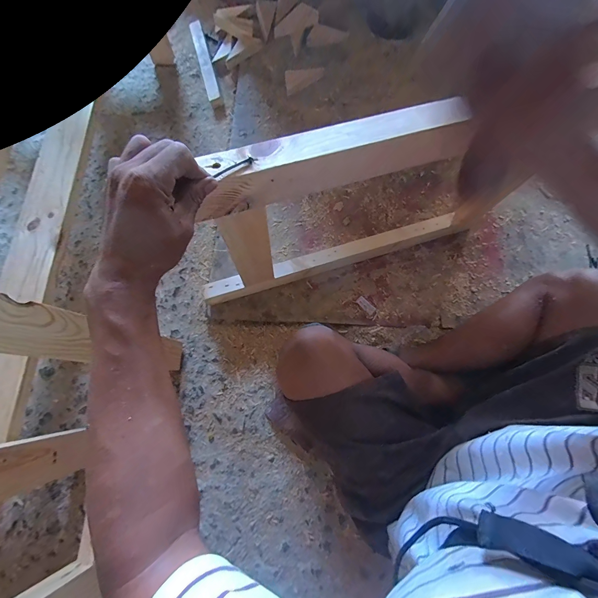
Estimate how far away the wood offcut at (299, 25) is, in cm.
89.7
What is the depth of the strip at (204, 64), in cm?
91.4
